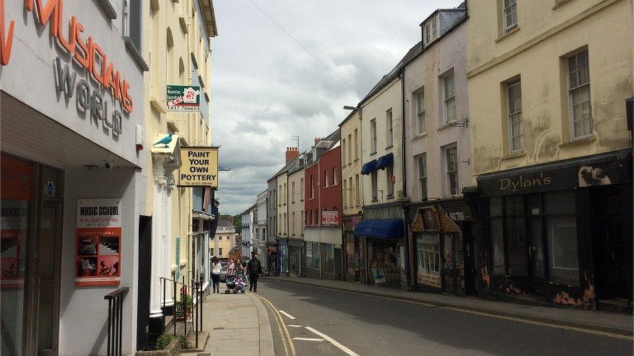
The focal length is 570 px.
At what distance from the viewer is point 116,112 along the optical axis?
7.08 metres

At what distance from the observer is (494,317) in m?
14.0

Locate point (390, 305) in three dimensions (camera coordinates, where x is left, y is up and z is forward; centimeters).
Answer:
(-230, -403, 1797)

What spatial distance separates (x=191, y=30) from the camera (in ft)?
58.9

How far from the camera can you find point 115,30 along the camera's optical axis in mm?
7051

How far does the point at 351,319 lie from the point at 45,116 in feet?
35.6

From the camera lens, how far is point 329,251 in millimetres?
40562

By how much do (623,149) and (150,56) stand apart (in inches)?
398

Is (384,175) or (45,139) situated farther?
(384,175)

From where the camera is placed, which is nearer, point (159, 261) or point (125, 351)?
point (125, 351)

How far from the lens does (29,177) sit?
674 cm

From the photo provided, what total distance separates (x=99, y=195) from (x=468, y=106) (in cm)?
1454

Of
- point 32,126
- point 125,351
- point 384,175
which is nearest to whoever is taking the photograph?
point 32,126

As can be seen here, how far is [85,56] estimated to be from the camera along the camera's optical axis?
18.4 ft

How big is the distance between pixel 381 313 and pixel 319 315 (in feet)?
5.53

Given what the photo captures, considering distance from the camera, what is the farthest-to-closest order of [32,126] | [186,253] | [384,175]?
[384,175] → [186,253] → [32,126]

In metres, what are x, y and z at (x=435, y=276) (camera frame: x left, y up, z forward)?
(-4.60, -3.83, 22.17)

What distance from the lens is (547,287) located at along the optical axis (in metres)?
15.4

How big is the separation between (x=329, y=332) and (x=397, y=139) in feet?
50.9

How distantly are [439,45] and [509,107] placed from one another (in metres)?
5.43

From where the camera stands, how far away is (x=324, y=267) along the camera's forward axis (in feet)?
138

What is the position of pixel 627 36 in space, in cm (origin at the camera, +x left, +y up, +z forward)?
(-680, 310, 1252)

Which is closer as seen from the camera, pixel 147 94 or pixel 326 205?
pixel 147 94
